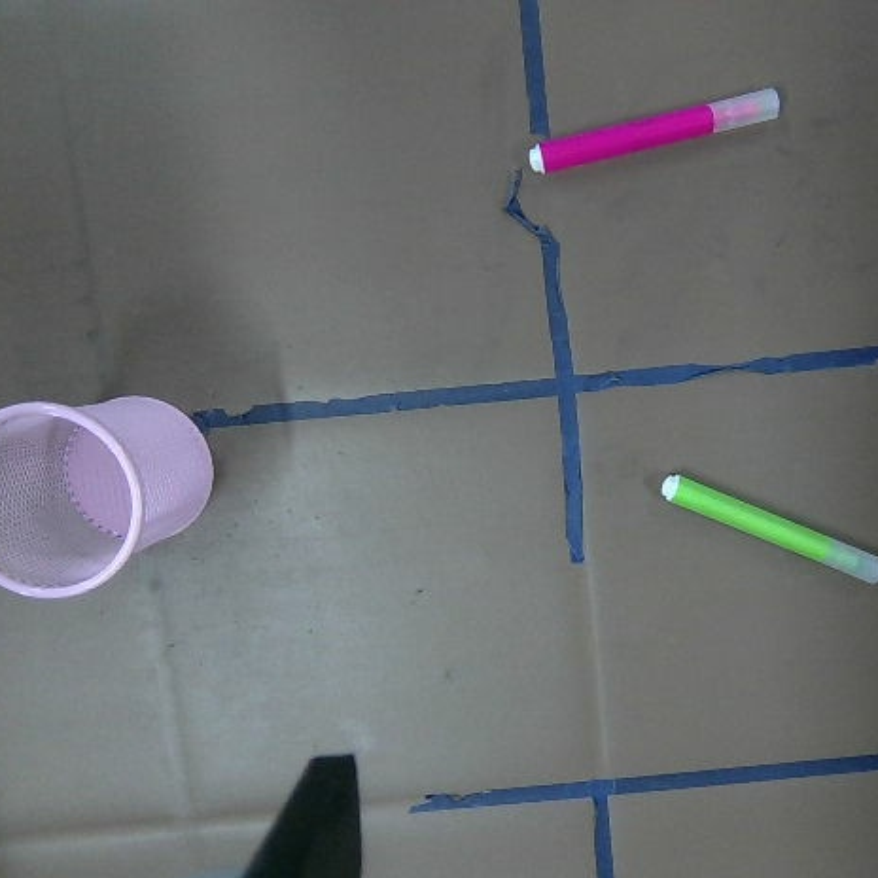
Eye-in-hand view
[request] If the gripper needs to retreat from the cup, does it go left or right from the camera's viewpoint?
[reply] Right
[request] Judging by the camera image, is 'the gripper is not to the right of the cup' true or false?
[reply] False
